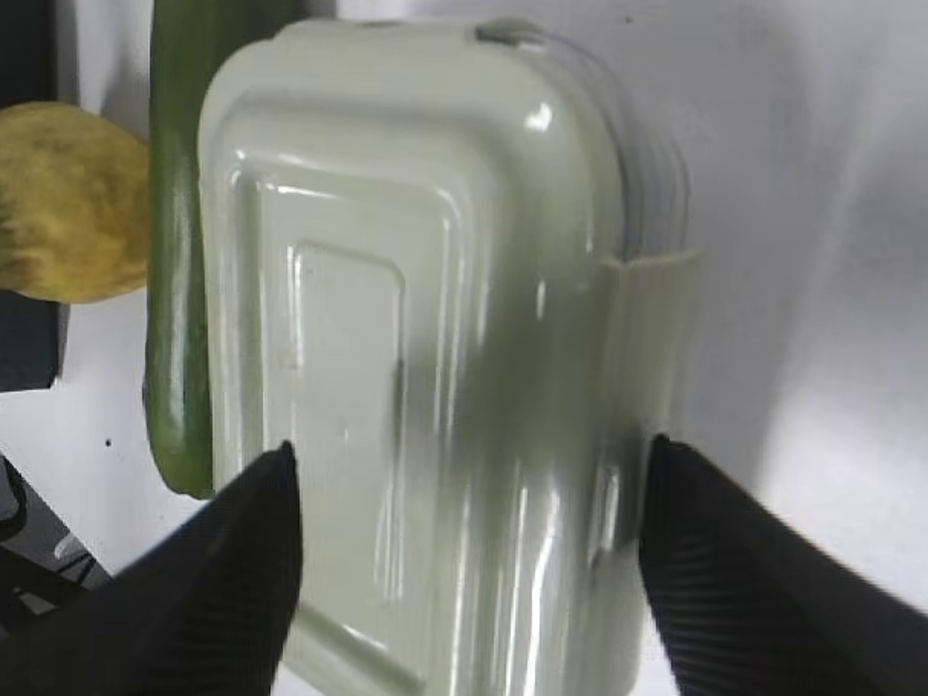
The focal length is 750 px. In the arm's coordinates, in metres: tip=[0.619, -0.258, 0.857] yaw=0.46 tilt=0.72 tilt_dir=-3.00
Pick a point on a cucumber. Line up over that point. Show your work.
Cucumber: at (196, 34)
Where the gripper would land: (476, 493)
Gap right in the picture ≈ -0.107 m
Gap up in the picture ≈ 0.084 m
Picture right, in the arm's axes = (cos(yaw), sin(yaw)) = (cos(0.46), sin(0.46)) = (0.896, 0.444)
Picture up, in the arm's axes = (-sin(yaw), cos(yaw)) = (-0.444, 0.896)
Move = gap right · picture right + gap up · picture up = -0.107 · (0.896, 0.444) + 0.084 · (-0.444, 0.896) = (-0.133, 0.028) m
Goal = tip + move = (0.619, -0.258) + (-0.133, 0.028) = (0.486, -0.230) m
Length of the move = √((-0.133)² + 0.028²) = 0.136 m
Lined up already (within 0.02 m)? 0.136 ≥ 0.02, so no
